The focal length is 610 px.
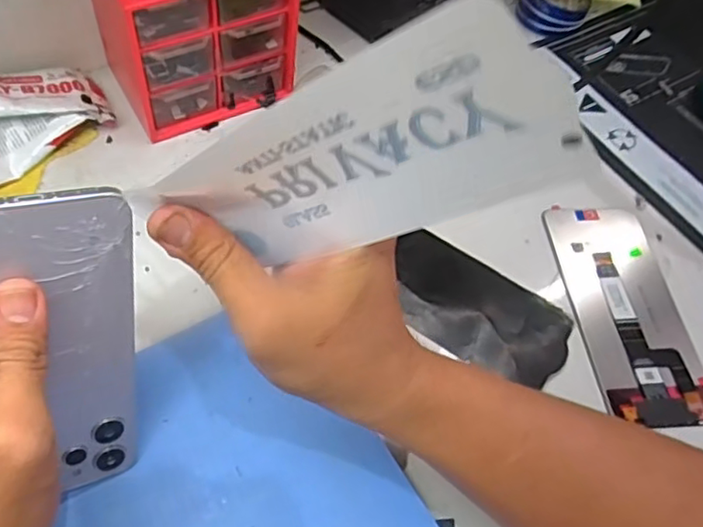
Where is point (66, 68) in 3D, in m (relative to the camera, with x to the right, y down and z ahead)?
(-0.220, -0.150, 0.453)

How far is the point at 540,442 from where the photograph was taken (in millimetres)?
281

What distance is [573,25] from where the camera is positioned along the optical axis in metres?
0.571

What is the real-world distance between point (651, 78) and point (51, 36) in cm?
50.2

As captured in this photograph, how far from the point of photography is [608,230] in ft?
1.485

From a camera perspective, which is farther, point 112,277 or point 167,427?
point 167,427

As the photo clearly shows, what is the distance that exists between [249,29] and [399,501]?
321mm

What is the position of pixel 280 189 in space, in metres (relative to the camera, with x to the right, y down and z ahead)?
(-0.027, -0.028, 0.229)

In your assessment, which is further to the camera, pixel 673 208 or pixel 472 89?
pixel 673 208

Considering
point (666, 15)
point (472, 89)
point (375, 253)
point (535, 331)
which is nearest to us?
point (472, 89)

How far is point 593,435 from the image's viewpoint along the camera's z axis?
0.969 feet

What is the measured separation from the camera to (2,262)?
0.745 feet

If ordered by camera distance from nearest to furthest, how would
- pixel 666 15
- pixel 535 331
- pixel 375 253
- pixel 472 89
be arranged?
pixel 472 89 < pixel 375 253 < pixel 535 331 < pixel 666 15

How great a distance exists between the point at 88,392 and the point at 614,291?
33.8 centimetres

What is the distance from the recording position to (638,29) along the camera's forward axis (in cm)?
59.0

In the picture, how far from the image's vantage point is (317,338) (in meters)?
0.238

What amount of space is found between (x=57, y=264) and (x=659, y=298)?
380 mm

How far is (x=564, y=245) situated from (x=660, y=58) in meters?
0.249

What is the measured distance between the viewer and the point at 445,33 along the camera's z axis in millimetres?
156

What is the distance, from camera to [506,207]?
0.454 m

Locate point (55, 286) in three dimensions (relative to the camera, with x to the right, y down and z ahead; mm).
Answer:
(-123, 9, 244)

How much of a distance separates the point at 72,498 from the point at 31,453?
13.1cm

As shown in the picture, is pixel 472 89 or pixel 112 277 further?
pixel 112 277
